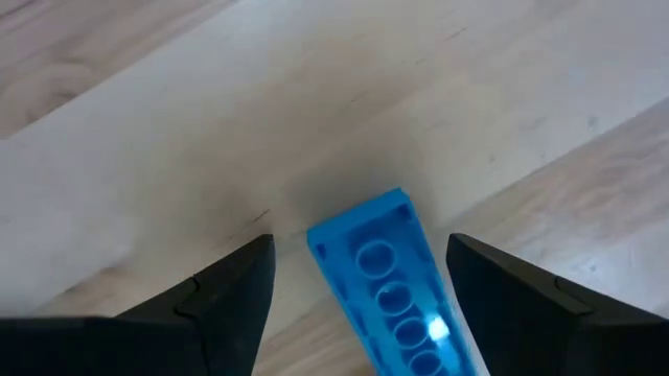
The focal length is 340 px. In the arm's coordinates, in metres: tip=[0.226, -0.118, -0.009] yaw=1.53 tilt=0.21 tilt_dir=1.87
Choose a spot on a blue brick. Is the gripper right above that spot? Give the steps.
Blue brick: at (389, 281)
Spot straight below the gripper: (367, 250)
Gap right in the picture ≈ 0.005 m
Gap up in the picture ≈ -0.008 m
Picture right, in the arm's axes = (cos(yaw), sin(yaw)) = (cos(1.53), sin(1.53)) = (0.041, 0.999)
Picture up, in the arm's axes = (-sin(yaw), cos(yaw)) = (-0.999, 0.041)
Move = gap right · picture right + gap up · picture up = 0.005 · (0.041, 0.999) + (-0.008) · (-0.999, 0.041) = (0.008, 0.005) m
Goal = tip + move = (0.226, -0.118) + (0.008, 0.005) = (0.234, -0.113) m
Distance to move = √(0.008² + 0.005²) = 0.009 m
Lined up (within 0.02 m)? 0.009 < 0.02, so yes
